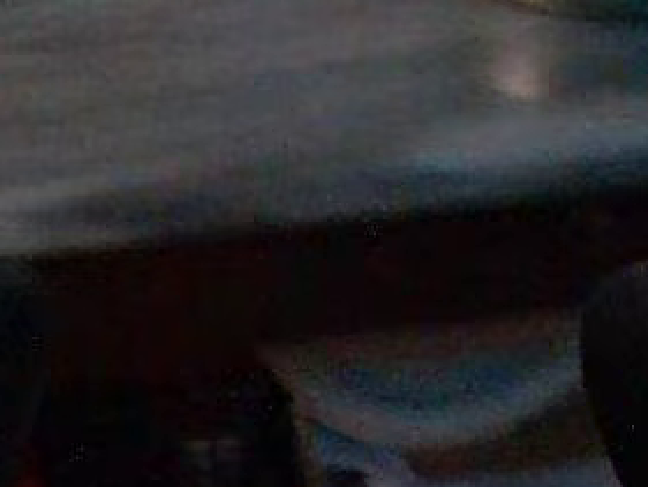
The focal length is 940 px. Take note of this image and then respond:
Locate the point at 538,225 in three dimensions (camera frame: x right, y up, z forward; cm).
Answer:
(6.0, 0.5, 26.9)

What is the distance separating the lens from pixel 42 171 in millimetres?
289

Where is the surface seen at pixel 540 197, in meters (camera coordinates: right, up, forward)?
(0.060, 0.013, 0.267)

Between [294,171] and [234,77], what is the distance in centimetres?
7.1

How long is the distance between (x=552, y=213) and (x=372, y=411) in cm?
49.6

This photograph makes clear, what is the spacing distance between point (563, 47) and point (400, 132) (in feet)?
0.267

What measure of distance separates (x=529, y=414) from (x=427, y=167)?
0.508m

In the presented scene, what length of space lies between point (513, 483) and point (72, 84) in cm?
51.1

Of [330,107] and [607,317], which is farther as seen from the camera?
[330,107]

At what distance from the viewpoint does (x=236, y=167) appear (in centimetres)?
28.5

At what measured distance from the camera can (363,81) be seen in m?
0.326

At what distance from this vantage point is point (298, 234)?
26.1 centimetres

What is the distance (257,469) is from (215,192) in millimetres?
676

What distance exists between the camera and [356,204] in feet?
0.873

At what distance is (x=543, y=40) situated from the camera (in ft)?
1.131

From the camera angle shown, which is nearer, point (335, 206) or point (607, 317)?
point (607, 317)

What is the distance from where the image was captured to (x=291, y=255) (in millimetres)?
263

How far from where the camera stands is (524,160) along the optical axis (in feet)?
0.917

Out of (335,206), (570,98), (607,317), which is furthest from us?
(570,98)

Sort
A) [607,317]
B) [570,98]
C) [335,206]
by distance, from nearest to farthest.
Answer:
[607,317], [335,206], [570,98]

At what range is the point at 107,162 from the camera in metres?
0.292

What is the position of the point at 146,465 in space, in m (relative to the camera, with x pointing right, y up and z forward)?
(-0.171, -0.213, 0.888)
